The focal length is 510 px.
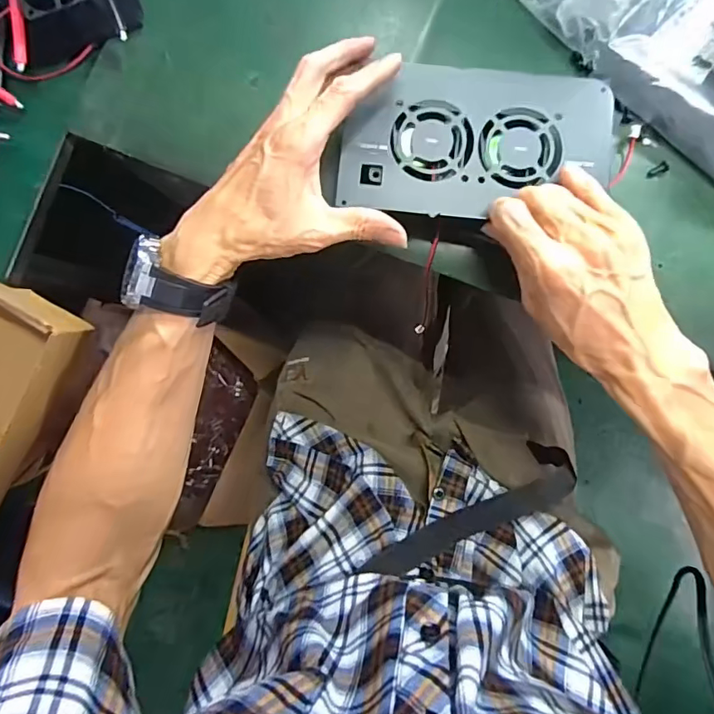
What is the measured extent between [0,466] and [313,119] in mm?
295

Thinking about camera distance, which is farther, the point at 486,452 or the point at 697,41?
the point at 486,452

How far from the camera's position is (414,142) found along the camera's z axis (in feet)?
1.103

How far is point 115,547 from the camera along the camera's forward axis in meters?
0.357

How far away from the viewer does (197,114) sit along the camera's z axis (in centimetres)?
37.1

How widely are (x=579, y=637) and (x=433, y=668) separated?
8.74 inches

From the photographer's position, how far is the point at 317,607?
41.0 centimetres

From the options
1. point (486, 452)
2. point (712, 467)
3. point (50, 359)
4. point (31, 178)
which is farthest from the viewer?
point (486, 452)

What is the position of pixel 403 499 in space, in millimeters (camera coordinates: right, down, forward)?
(46, 129, 503)

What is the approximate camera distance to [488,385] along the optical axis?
559 millimetres

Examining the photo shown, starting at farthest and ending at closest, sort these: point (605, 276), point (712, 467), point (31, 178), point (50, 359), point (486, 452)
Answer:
1. point (486, 452)
2. point (31, 178)
3. point (50, 359)
4. point (712, 467)
5. point (605, 276)

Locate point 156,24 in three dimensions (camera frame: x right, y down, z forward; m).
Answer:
(-0.155, -0.258, 0.368)

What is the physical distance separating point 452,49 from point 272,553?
471mm

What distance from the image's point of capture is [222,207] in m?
0.309

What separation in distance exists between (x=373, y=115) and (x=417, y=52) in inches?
3.56

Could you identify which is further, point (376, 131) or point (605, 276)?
point (376, 131)

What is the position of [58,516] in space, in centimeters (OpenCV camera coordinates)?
(-18.1, 9.3, 33.9)

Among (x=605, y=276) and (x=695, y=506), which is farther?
(x=695, y=506)

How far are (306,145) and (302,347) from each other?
1.096 feet

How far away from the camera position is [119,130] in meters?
0.374

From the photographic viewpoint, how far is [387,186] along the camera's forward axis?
0.338 metres

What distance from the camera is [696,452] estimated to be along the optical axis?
306mm

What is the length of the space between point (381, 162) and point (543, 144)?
113 millimetres
